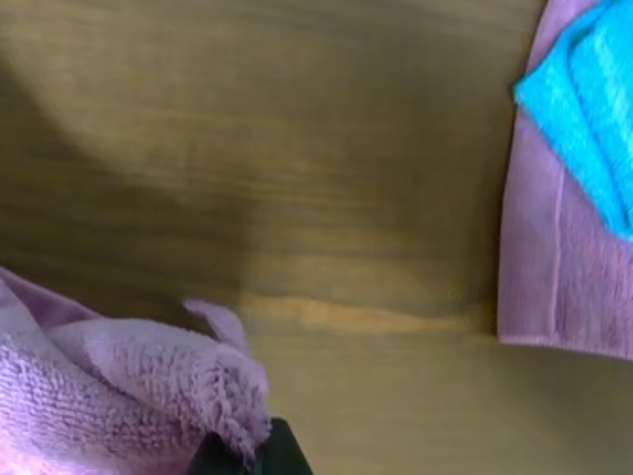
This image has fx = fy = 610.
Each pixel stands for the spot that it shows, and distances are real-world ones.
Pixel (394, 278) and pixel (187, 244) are twelve centimetres apart.
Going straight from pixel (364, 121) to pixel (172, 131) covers twelve centimetres.
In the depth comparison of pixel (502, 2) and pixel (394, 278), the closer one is pixel (394, 278).
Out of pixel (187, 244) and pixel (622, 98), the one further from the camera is pixel (622, 98).
